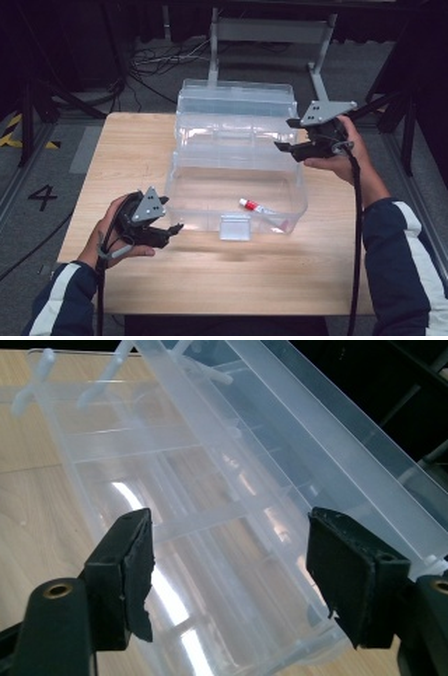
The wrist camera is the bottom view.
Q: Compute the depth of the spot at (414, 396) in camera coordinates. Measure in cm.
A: 168.4 centimeters, roughly.
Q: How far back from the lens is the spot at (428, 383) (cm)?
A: About 87.4 centimeters from the camera.
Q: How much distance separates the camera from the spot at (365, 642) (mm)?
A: 77 millimeters from the camera.
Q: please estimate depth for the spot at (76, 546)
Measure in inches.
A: The camera is 11.7 inches from the spot at (76, 546).
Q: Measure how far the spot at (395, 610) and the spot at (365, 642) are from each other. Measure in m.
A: Approximately 0.011 meters.
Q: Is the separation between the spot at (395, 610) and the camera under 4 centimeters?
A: nope
